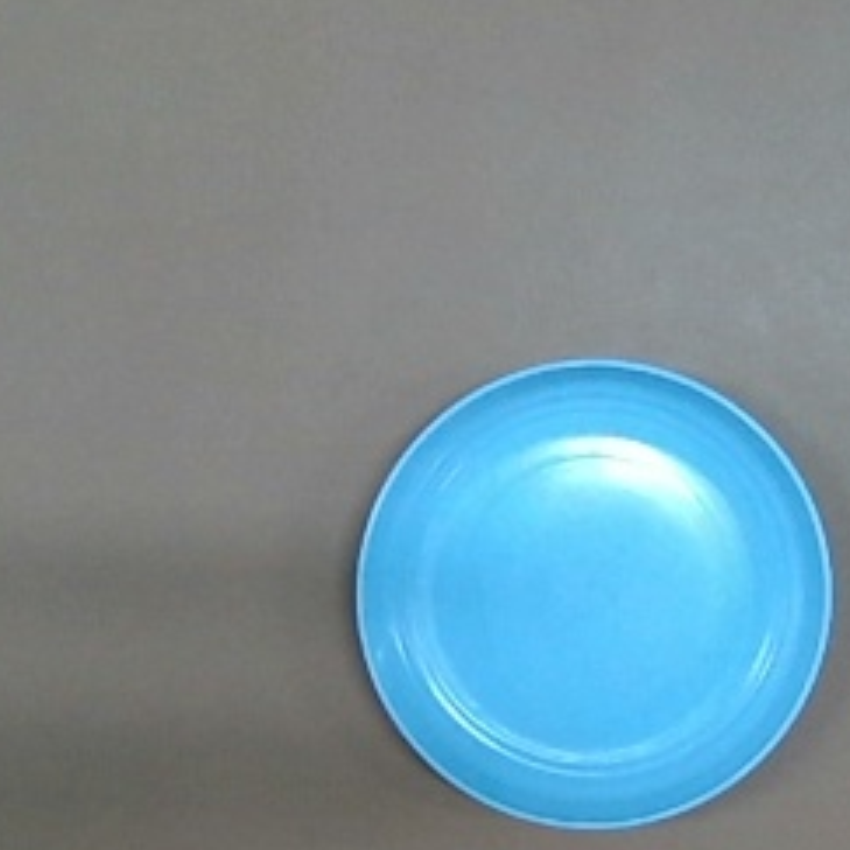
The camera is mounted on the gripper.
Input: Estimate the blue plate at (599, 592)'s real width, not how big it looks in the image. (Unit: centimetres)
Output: In reality, the blue plate at (599, 592) is 19.9 centimetres wide.
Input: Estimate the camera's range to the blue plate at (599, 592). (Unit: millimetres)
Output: The distance from the camera to the blue plate at (599, 592) is 581 millimetres.
